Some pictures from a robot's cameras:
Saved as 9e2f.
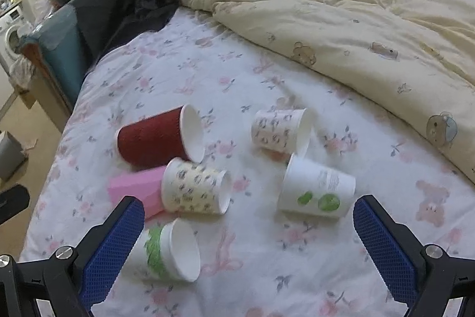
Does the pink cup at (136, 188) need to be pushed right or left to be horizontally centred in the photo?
right
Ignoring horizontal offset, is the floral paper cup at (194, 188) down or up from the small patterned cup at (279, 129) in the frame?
down
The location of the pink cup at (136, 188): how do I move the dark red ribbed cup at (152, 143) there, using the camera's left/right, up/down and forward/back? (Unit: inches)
0.3 inches to the left, 2.1 inches down and 1.8 inches back
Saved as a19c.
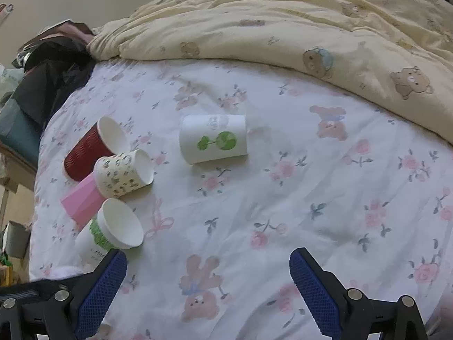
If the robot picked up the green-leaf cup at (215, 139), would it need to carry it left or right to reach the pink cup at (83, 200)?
left
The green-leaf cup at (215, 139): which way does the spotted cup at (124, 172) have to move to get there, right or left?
right
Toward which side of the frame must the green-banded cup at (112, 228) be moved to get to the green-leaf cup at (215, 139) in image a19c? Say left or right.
right
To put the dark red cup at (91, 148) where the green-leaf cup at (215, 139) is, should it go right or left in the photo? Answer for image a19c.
right
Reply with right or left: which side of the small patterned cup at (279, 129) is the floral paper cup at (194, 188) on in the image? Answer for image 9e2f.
left
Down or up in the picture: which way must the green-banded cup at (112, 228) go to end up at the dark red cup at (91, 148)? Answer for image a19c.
up
